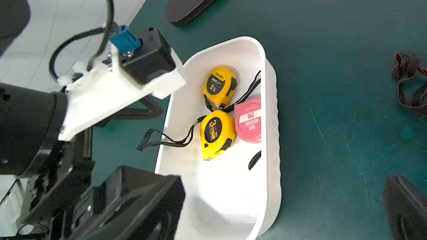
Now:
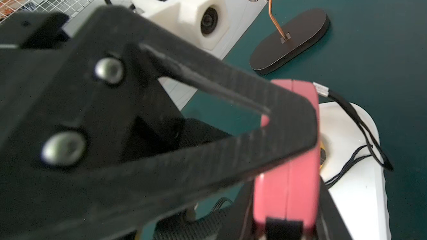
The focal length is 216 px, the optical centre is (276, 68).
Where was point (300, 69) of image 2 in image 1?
[216, 17]
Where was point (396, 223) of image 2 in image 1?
[282, 116]
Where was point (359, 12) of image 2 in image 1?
out of view
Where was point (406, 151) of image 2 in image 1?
[292, 68]
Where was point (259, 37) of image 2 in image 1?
out of view
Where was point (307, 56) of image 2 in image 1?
[221, 3]
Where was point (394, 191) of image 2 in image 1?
[282, 96]
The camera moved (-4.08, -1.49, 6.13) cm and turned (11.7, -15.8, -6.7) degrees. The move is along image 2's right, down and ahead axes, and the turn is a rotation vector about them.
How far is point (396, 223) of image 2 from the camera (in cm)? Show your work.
In image 1: (282, 116)
Lens distortion: small, but non-square pixels can throw off triangulation
Depth ≈ 21.9 cm
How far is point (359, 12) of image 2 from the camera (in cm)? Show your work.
In image 1: out of view, so can't triangulate
Depth ≈ 47.6 cm
